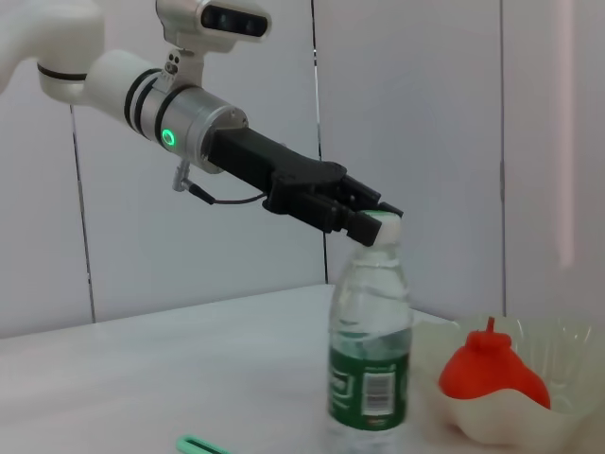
**Report the depth value at the spot at pixel <57, 186>. Round it. Tell me briefly.**
Estimated at 83 cm.

**Is it the spot at pixel <30, 129> or the spot at pixel <259, 95> that's closer to the camera? Tell me briefly.**
the spot at pixel <30, 129>

**Find the depth of the spot at pixel <112, 324>. Round it. Tell me briefly.**
Approximately 84 cm.

**Find the depth of the spot at pixel <42, 338>. Round it. Tell me briefly.**
79 cm or so.

